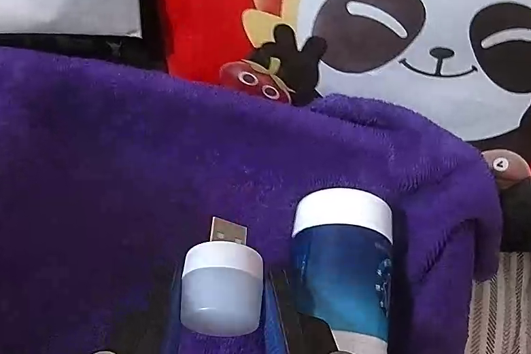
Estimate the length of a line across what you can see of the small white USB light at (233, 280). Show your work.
Actual size ≈ 2.3 cm
Opposite edges: (182, 274), (264, 284)
Size in pixels = √((264 - 182)² + (284 - 274)²) = 83 px
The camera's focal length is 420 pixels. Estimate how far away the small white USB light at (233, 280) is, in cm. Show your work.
Depth = focal length · actual size / size in pixels = 420 · 2.3 / 83 = 11.6 cm
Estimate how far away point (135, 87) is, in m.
0.17
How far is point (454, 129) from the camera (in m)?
0.15
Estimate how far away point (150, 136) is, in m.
0.18
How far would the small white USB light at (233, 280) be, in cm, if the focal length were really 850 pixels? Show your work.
Depth = focal length · actual size / size in pixels = 850 · 2.3 / 83 = 23.6 cm
